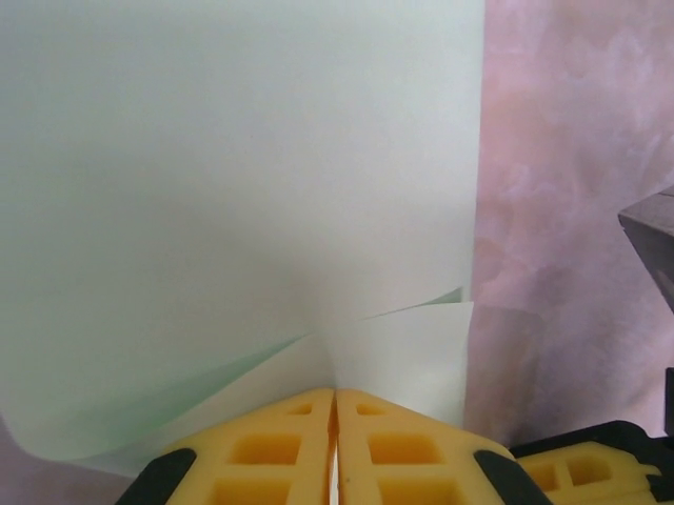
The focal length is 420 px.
**Question:** Is it the case that the spot at pixel 306,80 is closer to the camera than the spot at pixel 600,360? (Y/N)
**Answer:** Y.

**Question:** Distance to the spot at pixel 649,319 exceeds distance to the spot at pixel 299,180 by how much? Roughly is fine.
**Answer:** 3 inches.

**Question:** I want to know how far the spot at pixel 596,130 is from the camera. Roughly is fine.
**Answer:** 5 inches.

**Question:** distance the spot at pixel 600,360 and the spot at pixel 299,180
Roughly is fine.
**Answer:** 6 inches.

**Question:** The spot at pixel 404,370 closer than 3 inches to the lens? (Y/N)
**Answer:** N.

**Question:** Using depth, how far is the spot at pixel 306,80 from the spot at pixel 596,130? Roughly is fine.
**Answer:** 4 inches.

**Question:** How far off is the spot at pixel 626,36 from whoever took this picture? Roughly is fine.
**Answer:** 5 inches.

